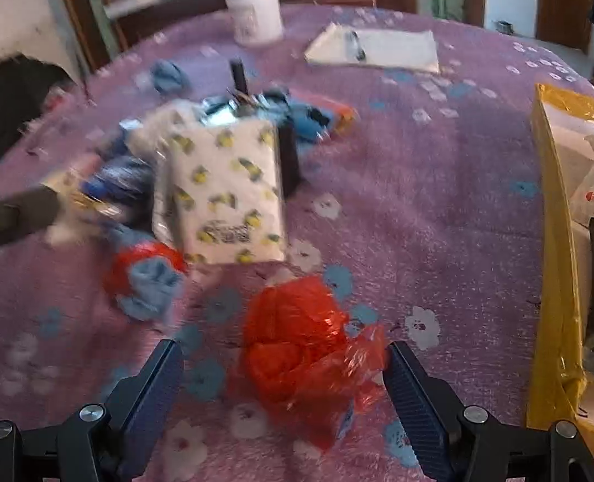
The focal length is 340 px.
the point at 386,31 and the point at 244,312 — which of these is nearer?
the point at 244,312

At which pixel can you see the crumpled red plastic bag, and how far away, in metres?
[306,348], 0.100 metres

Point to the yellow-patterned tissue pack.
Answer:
(226, 193)

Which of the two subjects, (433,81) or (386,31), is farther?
(386,31)

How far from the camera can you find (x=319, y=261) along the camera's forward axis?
0.600ft

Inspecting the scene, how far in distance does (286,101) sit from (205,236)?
0.102m

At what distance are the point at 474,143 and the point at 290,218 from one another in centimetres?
17.0

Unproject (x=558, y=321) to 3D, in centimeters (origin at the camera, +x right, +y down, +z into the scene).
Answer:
(11.1, 3.2, 10.9)

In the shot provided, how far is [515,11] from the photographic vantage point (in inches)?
114.48

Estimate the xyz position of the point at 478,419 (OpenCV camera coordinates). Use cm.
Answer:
(4.5, 4.3, 6.6)

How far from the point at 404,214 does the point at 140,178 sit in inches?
6.65

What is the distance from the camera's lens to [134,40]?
119.4cm

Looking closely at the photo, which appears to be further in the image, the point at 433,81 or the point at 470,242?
the point at 433,81

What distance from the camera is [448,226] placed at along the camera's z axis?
0.189m

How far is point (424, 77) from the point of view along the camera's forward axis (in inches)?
13.53

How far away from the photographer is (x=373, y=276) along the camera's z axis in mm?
172

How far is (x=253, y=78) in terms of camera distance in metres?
0.379

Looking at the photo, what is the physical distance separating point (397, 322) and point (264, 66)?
380mm

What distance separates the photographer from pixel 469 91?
0.316m

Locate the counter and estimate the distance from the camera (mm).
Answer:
(425, 204), 203 mm

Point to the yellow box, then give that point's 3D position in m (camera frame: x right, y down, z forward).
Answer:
(557, 215), at (0.145, -0.016, 0.148)
